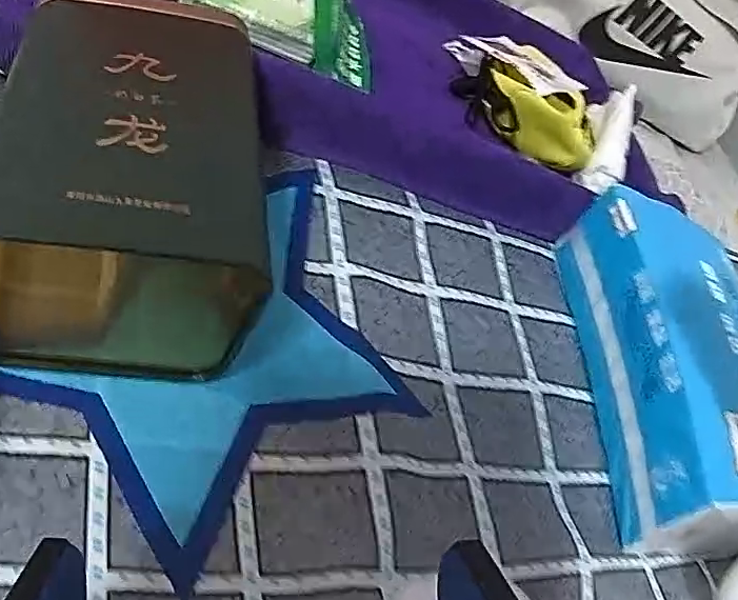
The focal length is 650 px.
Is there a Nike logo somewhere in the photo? Yes, there is a Nike logo on a white item in the top right corner.
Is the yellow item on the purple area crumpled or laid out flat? The yellow item is crumpled.
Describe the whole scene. A dark green box with Chinese writing lies on a grey cloth with white grid lines and a blue star. A blue package sits on the right, and a purple area behind holds a green package and a crumpled yellow item. A white item with a Nike logo is in the top right corner, and two dark gripper tips show at the bottom edge.
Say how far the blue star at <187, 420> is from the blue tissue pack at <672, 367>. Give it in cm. 18.2 cm
